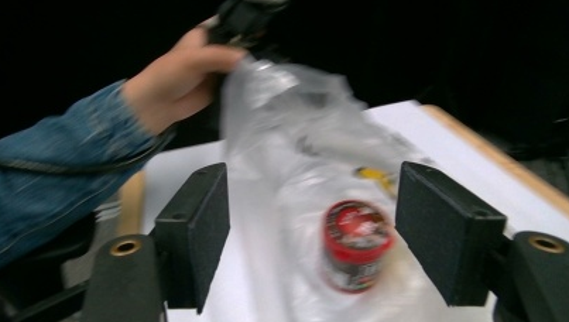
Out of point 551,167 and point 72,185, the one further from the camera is point 551,167.
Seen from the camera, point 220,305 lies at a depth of 31 cm.
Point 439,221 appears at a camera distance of 8 cm.
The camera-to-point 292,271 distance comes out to 33 cm.
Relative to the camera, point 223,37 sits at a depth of 32 cm.
